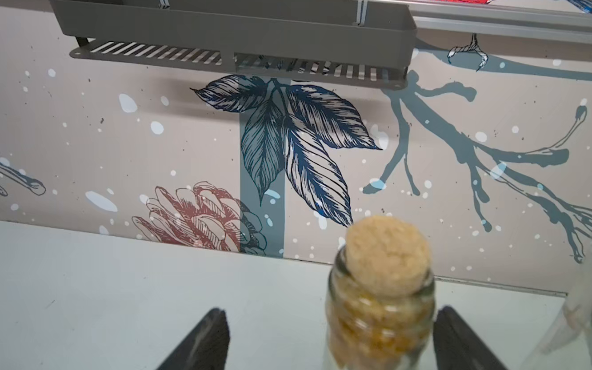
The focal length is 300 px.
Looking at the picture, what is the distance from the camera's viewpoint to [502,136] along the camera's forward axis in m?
0.445

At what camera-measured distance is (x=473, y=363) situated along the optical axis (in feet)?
0.233

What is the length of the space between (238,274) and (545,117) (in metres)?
0.556

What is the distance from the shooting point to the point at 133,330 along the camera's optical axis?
456mm

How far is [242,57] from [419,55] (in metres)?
0.274

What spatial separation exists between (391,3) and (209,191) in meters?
0.436

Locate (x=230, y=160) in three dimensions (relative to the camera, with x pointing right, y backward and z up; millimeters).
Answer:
(-115, -564, 45)

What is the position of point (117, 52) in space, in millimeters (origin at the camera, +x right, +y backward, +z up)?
(-201, -354, 142)

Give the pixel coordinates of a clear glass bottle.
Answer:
[383,303]

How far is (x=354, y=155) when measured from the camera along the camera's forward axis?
0.514 m

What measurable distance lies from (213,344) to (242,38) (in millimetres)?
289

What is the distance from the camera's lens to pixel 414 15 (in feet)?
1.203

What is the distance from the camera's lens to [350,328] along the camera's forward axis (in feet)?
0.253

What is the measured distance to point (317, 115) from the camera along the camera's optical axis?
50.0 cm

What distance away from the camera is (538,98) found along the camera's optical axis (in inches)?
16.18

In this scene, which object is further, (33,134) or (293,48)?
(33,134)

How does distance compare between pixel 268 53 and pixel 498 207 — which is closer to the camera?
pixel 268 53
